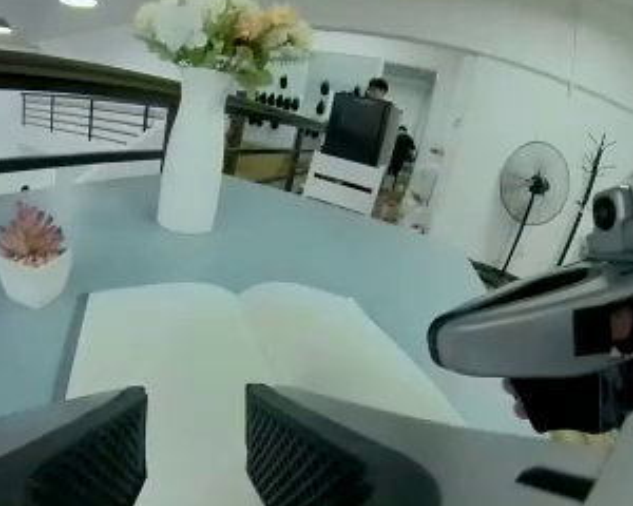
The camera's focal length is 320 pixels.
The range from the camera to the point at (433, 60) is 4.14 meters.
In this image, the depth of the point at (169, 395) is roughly 0.19 meters.
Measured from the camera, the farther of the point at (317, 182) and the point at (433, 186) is the point at (433, 186).
